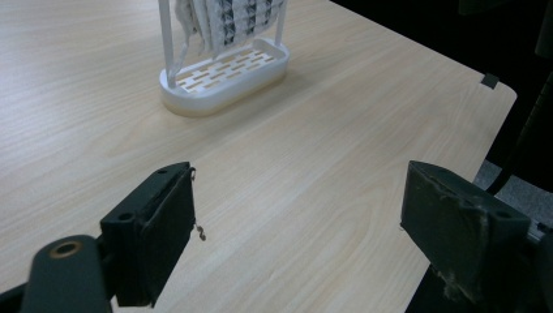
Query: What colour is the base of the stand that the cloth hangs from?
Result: White
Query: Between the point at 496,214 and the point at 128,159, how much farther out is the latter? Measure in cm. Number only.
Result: 17.3
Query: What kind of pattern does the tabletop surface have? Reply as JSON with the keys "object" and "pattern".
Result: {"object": "tabletop", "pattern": "wood grain"}
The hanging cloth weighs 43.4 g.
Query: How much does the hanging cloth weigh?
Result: 43.4 g
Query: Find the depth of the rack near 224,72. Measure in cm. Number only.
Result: 32.5
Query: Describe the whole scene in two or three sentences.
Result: A wide table seen from above fills most of the view, with a small stand near the top holding some hanging cloth. Two gripper fingers reach in from the lower left and lower right. Beyond the table's edge on the right it is mostly dark, with a patch of grey floor showing.
